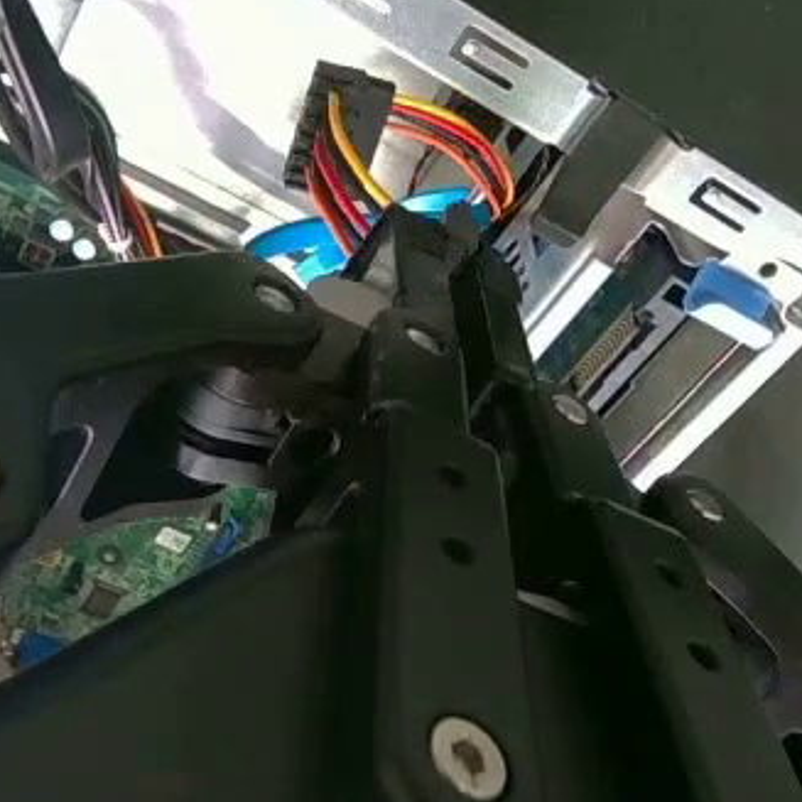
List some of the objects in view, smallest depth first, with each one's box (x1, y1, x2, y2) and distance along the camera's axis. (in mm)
1. blue plastic latch: [684, 260, 780, 348]; 176 mm
2. green circuit board: [0, 488, 275, 655]; 436 mm

